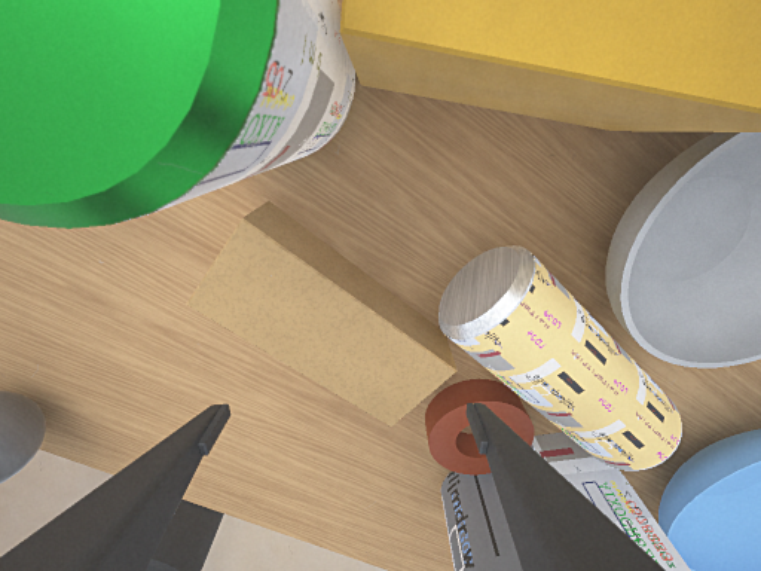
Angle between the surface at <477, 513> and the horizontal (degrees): 90
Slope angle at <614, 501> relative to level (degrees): 90
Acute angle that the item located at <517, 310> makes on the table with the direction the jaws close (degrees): 42
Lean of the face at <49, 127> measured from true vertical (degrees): 90
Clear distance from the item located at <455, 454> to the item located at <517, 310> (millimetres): 11
